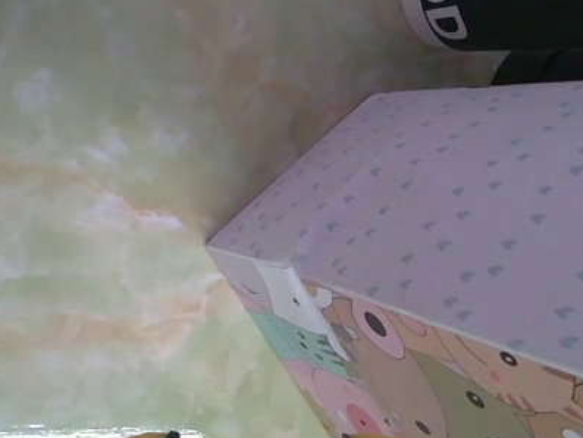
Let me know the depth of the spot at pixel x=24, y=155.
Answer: 7.1 inches
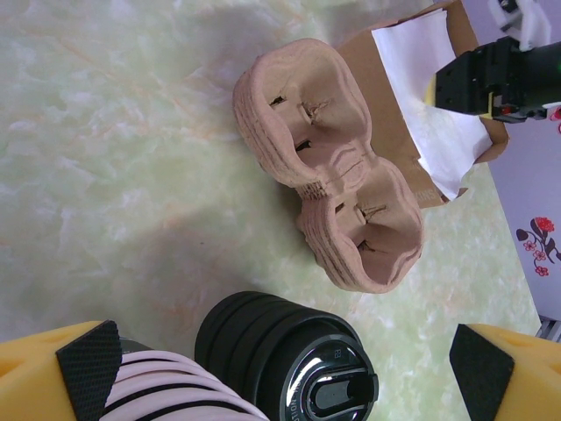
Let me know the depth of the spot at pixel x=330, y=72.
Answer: 11.4 inches
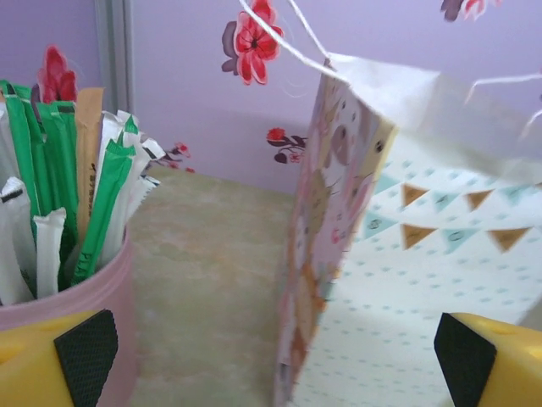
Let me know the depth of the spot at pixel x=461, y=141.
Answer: 10.4 inches
